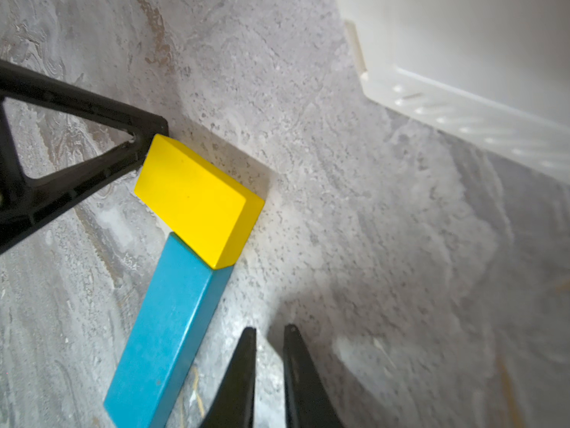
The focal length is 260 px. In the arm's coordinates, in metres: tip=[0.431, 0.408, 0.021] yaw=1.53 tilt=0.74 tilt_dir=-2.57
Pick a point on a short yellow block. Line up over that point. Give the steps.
Short yellow block: at (194, 199)
Spot straight below the gripper: (280, 337)
Error right in the picture ≈ -0.030 m
Error up in the picture ≈ 0.049 m
Picture right, in the arm's axes = (cos(yaw), sin(yaw)) = (cos(1.53), sin(1.53)) = (0.041, 0.999)
Picture up, in the arm's axes = (-sin(yaw), cos(yaw)) = (-0.999, 0.041)
Move = error right × picture right + error up × picture up = -0.030 × (0.041, 0.999) + 0.049 × (-0.999, 0.041) = (-0.050, -0.028) m
Target = tip + move = (0.431, 0.408) + (-0.050, -0.028) = (0.381, 0.380) m
Length of the move = √((-0.050)² + (-0.028)²) = 0.057 m
Lined up before moving (within 0.02 m)? 0.057 ≥ 0.02, so no
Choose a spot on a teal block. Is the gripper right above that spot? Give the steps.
Teal block: at (166, 327)
Spot straight below the gripper: (280, 337)
Error right in the picture ≈ -0.045 m
Error up in the picture ≈ 0.000 m
Picture right, in the arm's axes = (cos(yaw), sin(yaw)) = (cos(1.53), sin(1.53)) = (0.041, 0.999)
Picture up, in the arm's axes = (-sin(yaw), cos(yaw)) = (-0.999, 0.041)
Move = error right × picture right + error up × picture up = -0.045 × (0.041, 0.999) + 0.000 × (-0.999, 0.041) = (-0.002, -0.045) m
Target = tip + move = (0.431, 0.408) + (-0.002, -0.045) = (0.429, 0.363) m
Length of the move = √((-0.002)² + (-0.045)²) = 0.045 m
Lined up (within 0.02 m)? 0.045 ≥ 0.02, so no
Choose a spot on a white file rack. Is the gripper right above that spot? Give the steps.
White file rack: at (515, 128)
Spot straight below the gripper: (280, 337)
Error right in the picture ≈ 0.073 m
Error up in the picture ≈ 0.065 m
Picture right, in the arm's axes = (cos(yaw), sin(yaw)) = (cos(1.53), sin(1.53)) = (0.041, 0.999)
Picture up, in the arm's axes = (-sin(yaw), cos(yaw)) = (-0.999, 0.041)
Move = error right × picture right + error up × picture up = 0.073 × (0.041, 0.999) + 0.065 × (-0.999, 0.041) = (-0.062, 0.076) m
Target = tip + move = (0.431, 0.408) + (-0.062, 0.076) = (0.369, 0.484) m
Length of the move = √((-0.062)² + 0.076²) = 0.098 m
Lined up (within 0.02 m)? 0.098 ≥ 0.02, so no
